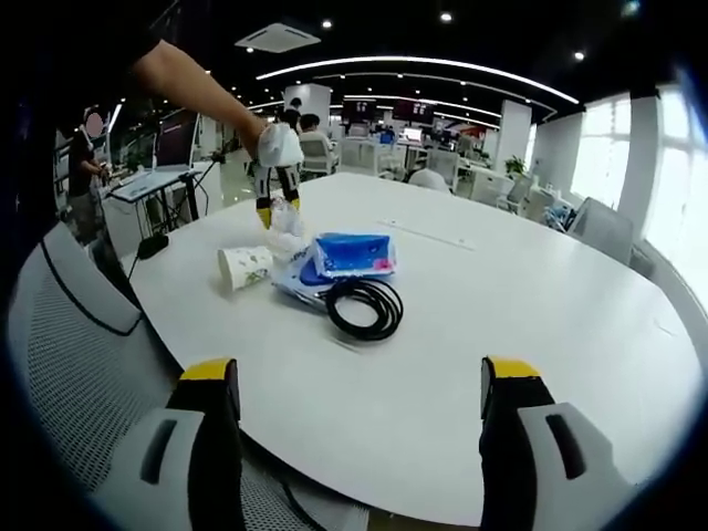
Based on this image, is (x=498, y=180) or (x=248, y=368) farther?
(x=498, y=180)

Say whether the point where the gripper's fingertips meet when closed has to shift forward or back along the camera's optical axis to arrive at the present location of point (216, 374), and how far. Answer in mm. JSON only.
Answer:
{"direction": "back", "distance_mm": 48}

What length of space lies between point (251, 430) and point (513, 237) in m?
0.858

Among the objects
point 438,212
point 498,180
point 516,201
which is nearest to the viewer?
point 438,212

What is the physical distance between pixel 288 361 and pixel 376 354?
0.109 metres

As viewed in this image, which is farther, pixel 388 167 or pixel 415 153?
pixel 415 153

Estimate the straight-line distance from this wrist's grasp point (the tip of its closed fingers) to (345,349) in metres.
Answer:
0.163

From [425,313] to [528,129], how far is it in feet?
19.092

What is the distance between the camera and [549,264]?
531 mm

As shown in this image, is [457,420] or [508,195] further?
[508,195]

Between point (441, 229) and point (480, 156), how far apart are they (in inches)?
220.99

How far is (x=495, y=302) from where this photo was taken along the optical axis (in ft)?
1.231

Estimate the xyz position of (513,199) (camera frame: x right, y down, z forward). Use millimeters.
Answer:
(1819, -723, 2240)

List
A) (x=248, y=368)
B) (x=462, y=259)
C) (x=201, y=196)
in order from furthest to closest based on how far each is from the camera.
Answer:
(x=201, y=196), (x=462, y=259), (x=248, y=368)

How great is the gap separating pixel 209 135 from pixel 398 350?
651.9cm

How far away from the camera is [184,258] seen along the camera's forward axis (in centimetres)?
41.1

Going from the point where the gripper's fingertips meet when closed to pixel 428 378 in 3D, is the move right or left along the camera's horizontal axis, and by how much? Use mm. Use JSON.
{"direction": "right", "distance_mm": 72}

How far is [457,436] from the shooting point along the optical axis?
176 millimetres

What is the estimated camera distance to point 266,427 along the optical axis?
0.572 feet

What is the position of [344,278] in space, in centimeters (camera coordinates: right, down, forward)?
(-2.4, 2.8, 38.6)

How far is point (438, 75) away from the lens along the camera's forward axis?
3.581 m

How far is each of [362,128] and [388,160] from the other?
117.4cm

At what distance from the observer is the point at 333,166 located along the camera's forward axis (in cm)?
287.5

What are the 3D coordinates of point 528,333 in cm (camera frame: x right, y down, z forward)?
(28.5, 12.2, 30.3)

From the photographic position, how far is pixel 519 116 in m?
3.583

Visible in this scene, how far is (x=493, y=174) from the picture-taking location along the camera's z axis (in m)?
2.625

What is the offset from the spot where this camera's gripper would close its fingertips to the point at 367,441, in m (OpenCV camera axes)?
(-0.003, 0.118, 0.047)
